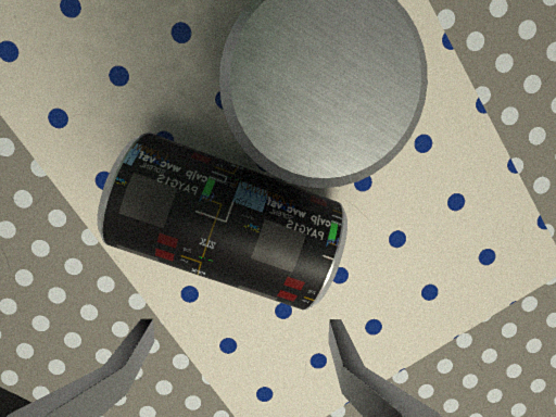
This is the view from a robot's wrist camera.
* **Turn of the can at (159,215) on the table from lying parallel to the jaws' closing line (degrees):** 20
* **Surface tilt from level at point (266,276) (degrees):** 23
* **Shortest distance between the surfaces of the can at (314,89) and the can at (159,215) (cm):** 0.6
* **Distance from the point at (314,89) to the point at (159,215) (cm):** 9.6
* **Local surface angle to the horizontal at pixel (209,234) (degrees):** 1
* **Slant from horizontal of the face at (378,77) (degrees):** 0
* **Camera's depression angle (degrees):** 80
